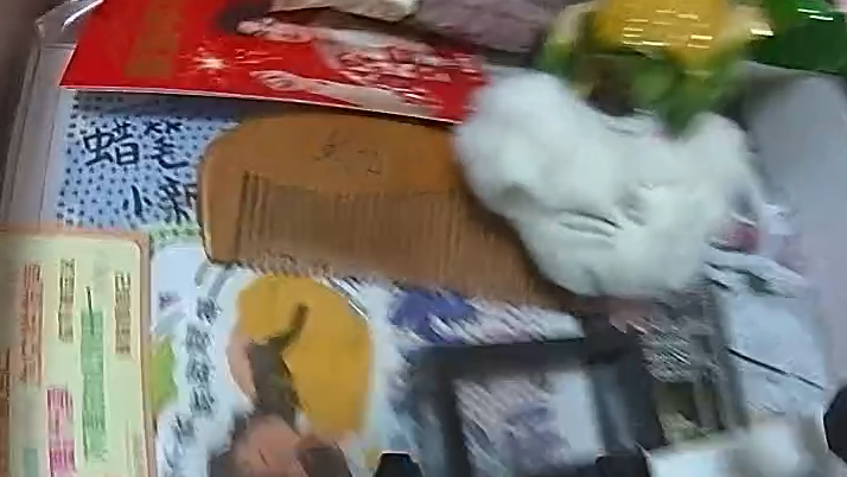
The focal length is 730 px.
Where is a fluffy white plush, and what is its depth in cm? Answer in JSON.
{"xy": [616, 207], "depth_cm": 19.1}
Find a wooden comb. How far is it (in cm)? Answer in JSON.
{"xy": [293, 190], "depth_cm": 19.0}
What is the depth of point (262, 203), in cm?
18.6
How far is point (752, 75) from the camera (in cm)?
30.3
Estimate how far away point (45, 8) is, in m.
0.193
